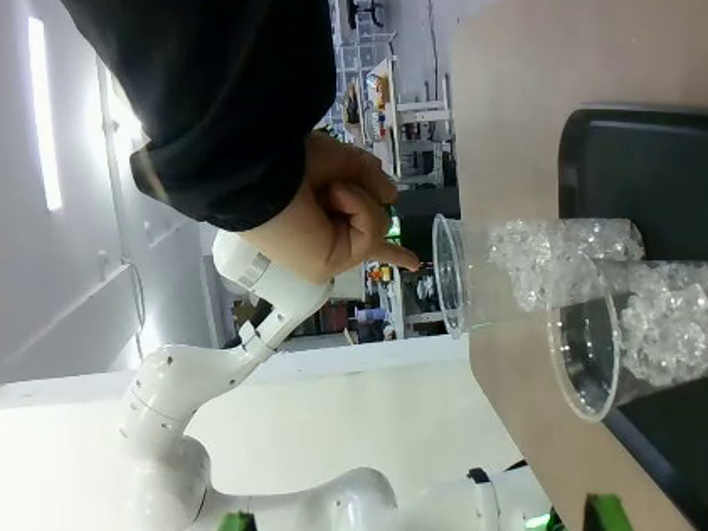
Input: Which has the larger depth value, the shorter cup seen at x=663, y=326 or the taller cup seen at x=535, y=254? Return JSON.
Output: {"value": "taller cup"}
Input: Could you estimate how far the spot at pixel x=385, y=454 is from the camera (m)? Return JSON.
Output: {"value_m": 1.955}
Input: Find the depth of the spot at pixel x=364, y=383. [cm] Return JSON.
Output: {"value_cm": 190.0}
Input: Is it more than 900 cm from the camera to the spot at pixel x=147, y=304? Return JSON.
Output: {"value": false}
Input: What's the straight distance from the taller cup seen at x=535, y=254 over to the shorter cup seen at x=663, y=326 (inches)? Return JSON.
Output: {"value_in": 5.6}
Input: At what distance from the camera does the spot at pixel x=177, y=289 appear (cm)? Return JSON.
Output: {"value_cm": 516.9}
